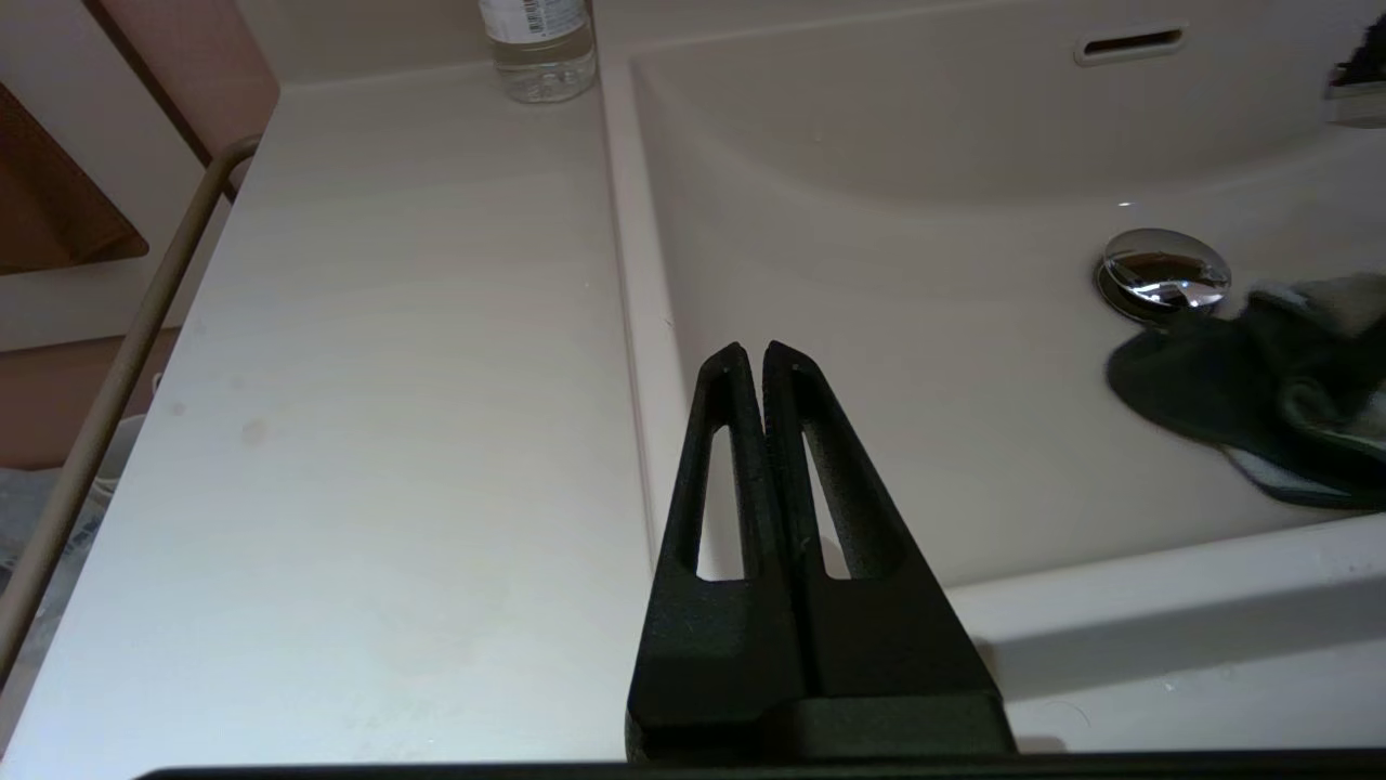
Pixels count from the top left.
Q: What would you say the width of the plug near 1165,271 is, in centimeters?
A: 7.4 cm
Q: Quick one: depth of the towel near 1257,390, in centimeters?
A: 34.0 cm
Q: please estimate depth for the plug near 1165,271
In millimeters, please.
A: 406 mm
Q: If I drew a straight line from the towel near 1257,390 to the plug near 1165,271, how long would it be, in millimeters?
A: 97 mm
